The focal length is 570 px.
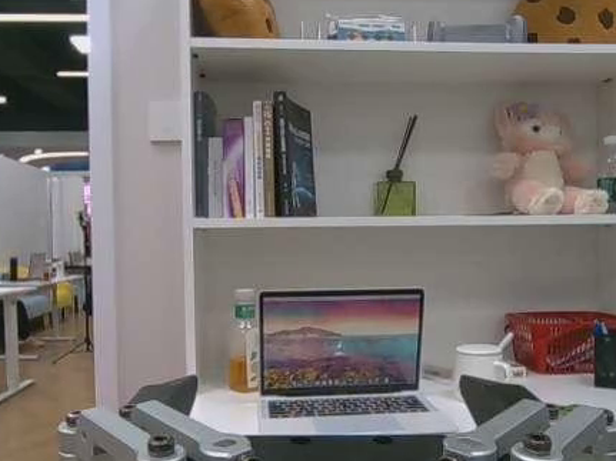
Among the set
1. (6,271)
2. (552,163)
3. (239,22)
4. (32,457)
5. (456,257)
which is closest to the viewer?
(239,22)

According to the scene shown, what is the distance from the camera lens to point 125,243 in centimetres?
126.3

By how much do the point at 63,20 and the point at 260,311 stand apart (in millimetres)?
5500

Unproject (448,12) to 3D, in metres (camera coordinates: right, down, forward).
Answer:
(0.322, -0.503, 1.316)

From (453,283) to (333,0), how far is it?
70.6cm

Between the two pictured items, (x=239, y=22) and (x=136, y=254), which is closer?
(x=239, y=22)

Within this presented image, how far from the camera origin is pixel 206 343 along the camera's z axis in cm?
125.8

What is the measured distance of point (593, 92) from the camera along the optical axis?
1.35 metres

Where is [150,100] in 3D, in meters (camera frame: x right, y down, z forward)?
(-0.356, -0.292, 1.271)

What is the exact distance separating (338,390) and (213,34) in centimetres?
72.0

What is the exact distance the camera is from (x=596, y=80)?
130.6 cm

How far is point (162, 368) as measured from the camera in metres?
1.27

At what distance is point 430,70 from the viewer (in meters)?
1.21

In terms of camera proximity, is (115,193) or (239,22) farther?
(115,193)

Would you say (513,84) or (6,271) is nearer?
(513,84)

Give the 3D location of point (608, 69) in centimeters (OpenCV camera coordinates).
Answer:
(64.5, -34.7, 122.4)

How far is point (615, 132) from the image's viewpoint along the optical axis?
128.4 cm

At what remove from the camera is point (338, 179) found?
1.29 metres

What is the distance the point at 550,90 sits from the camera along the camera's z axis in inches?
52.73

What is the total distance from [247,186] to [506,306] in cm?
68.4

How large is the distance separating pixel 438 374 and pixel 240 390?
1.341 feet

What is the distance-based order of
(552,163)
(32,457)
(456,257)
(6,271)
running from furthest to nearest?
(6,271) > (32,457) > (456,257) > (552,163)

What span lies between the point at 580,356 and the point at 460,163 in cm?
49.9
